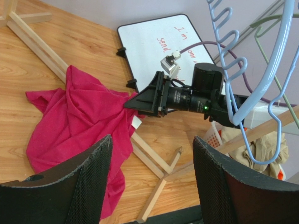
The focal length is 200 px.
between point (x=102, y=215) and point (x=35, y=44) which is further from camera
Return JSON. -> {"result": "point (x=35, y=44)"}
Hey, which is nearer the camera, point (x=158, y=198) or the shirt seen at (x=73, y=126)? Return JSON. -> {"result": "shirt seen at (x=73, y=126)"}
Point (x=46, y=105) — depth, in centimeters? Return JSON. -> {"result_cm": 47.3}
